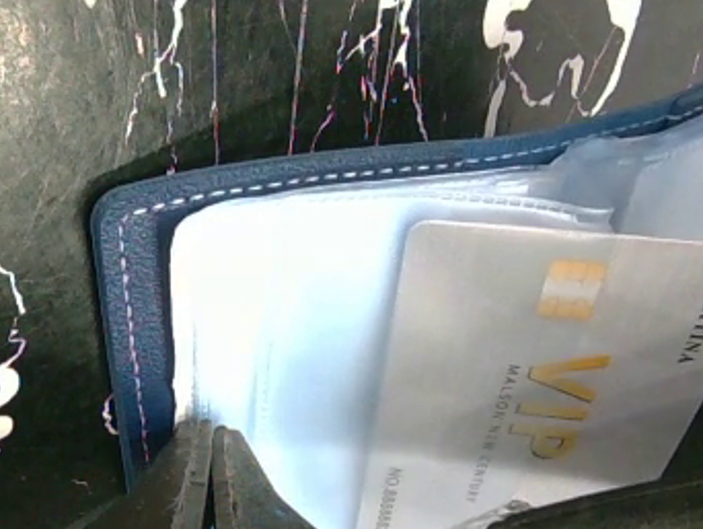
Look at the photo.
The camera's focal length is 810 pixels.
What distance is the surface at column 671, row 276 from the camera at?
13.3 centimetres.
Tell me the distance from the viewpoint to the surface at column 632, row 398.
14.8 centimetres, roughly.
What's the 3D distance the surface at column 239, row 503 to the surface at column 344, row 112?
It comes to 7.5 centimetres.
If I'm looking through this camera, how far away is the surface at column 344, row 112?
I'd estimate 14.6 centimetres.
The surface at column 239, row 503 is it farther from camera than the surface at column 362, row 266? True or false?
False.
